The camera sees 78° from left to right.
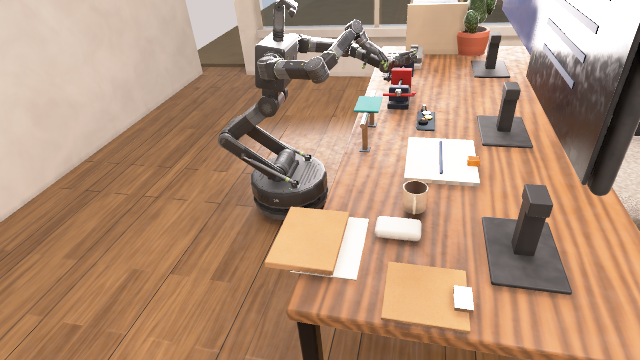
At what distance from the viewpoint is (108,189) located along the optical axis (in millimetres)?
3155

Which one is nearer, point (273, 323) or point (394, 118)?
point (273, 323)

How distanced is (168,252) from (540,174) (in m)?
2.110

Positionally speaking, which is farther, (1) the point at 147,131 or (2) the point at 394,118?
(1) the point at 147,131

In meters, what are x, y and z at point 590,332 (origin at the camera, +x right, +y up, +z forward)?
(0.714, -0.403, 1.048)

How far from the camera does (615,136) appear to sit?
2.330 ft

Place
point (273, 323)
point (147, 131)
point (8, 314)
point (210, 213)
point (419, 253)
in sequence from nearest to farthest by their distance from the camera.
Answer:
point (419, 253) → point (273, 323) → point (8, 314) → point (210, 213) → point (147, 131)

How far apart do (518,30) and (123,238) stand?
2562mm

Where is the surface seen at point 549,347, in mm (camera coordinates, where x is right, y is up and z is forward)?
(590, -431, 1021)

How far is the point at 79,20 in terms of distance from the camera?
342.1 cm

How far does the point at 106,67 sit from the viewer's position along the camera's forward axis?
12.308ft

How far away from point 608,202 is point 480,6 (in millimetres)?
1822

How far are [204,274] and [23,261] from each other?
1.228m

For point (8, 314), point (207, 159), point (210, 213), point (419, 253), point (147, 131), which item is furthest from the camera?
point (147, 131)

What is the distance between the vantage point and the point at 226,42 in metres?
6.467

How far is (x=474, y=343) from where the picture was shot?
1.056 meters

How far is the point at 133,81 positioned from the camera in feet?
13.505

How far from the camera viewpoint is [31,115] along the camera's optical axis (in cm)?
306.2

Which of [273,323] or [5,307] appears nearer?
[273,323]

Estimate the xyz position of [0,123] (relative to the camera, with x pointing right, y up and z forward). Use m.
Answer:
(-2.286, 0.404, 2.840)

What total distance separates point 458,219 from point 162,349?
1.522 metres

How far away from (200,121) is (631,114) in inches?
153.01

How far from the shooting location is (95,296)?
7.357 ft
